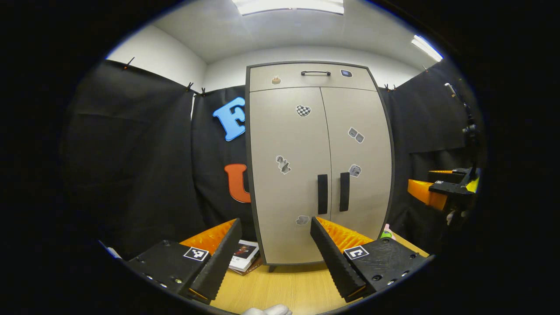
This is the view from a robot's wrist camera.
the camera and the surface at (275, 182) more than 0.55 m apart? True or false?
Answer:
false
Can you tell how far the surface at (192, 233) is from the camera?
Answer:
Roughly 0.68 m from the viewpoint.
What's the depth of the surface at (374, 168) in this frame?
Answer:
Maybe 0.40 m.
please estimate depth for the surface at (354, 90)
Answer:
Around 0.41 m.
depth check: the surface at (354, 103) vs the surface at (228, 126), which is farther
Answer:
The surface at (228, 126) is more distant.
